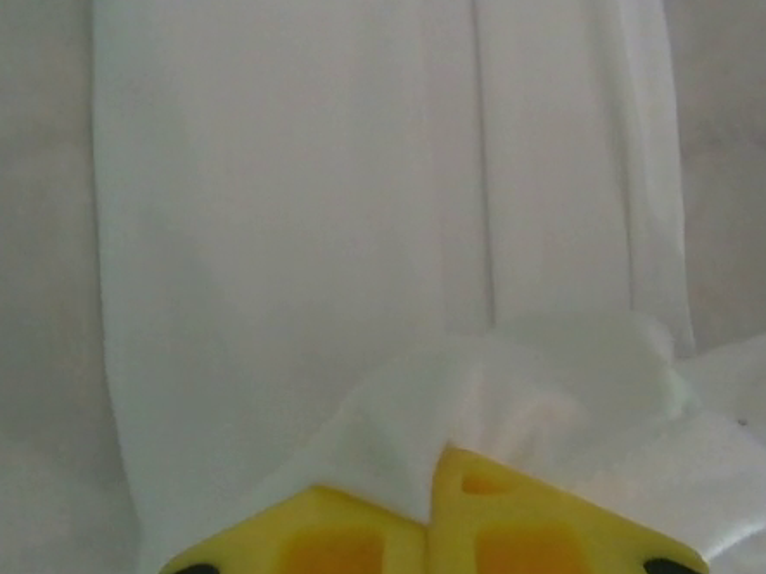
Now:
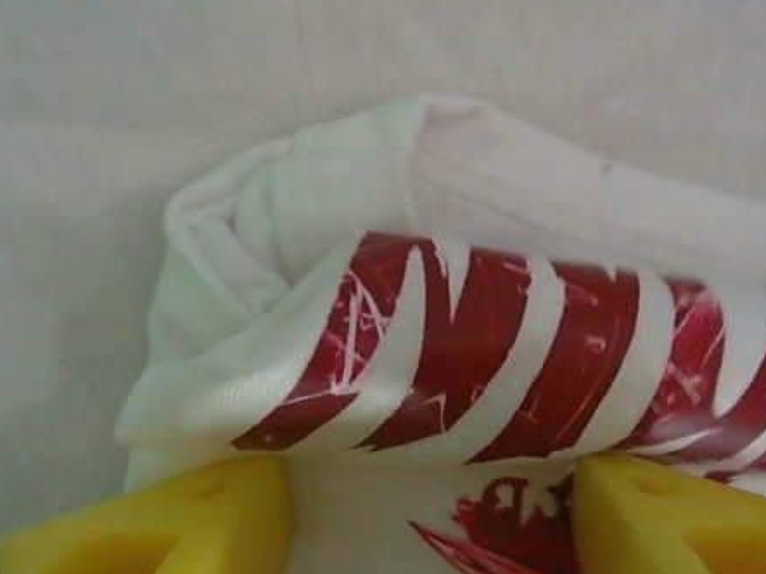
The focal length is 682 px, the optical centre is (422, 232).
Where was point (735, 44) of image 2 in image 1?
out of view
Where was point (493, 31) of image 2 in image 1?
out of view
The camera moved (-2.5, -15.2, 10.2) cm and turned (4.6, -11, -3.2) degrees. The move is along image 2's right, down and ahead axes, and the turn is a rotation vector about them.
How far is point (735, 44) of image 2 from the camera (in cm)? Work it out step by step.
In image 1: out of view, so can't triangulate
Depth by eye ≈ 13.5 cm
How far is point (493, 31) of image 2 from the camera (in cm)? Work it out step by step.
In image 1: out of view, so can't triangulate
Depth by eye ≈ 11.5 cm
